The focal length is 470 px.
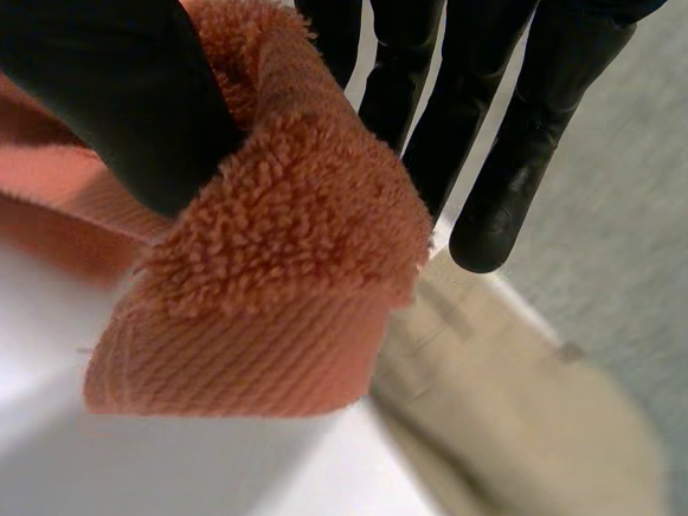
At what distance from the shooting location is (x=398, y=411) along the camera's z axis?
26.8cm

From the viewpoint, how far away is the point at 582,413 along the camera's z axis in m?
0.27

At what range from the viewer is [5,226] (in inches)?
8.01

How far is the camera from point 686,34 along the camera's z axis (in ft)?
1.66

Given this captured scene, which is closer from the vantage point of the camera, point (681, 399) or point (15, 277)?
point (15, 277)

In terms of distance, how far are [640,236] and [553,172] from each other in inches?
5.08

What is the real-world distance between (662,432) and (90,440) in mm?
708

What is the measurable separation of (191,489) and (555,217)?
1.832 feet

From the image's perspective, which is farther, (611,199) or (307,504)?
(611,199)

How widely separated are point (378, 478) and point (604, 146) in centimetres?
50.1

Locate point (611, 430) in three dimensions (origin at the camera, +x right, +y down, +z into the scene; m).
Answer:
(0.160, 0.103, 0.279)

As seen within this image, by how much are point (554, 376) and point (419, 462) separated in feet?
0.33

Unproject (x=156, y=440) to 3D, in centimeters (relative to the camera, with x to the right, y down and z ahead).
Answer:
(-7.7, 7.5, 18.9)

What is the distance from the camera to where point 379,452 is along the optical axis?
0.26 m

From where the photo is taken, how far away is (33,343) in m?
0.18

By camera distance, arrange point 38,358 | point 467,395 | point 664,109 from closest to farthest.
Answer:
point 38,358 < point 467,395 < point 664,109

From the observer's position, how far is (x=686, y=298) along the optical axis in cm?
57.1

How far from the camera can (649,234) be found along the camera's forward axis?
1.868 ft

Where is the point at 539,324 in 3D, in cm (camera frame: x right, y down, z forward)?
(26.3, 9.0, 63.0)

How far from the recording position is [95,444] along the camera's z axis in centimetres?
17.3

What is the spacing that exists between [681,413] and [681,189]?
293 mm

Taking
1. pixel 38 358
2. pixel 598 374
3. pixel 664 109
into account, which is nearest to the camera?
pixel 38 358

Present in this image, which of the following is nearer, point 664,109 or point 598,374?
point 598,374
